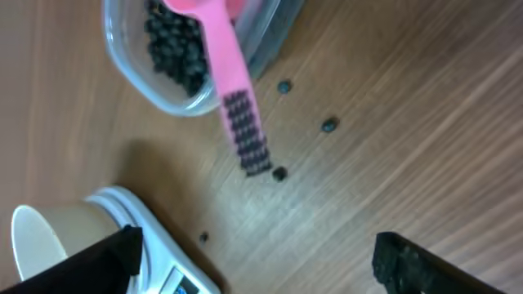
Q: Suppose someone pokes the tub at (176, 93) so it slides right in the picture; does it go away from the centre or toward the centre of the frame?
A: toward the centre
Q: Say the tub at (176, 93) is blown rightward. Does it drift toward the edge or the middle of the image?
A: the middle
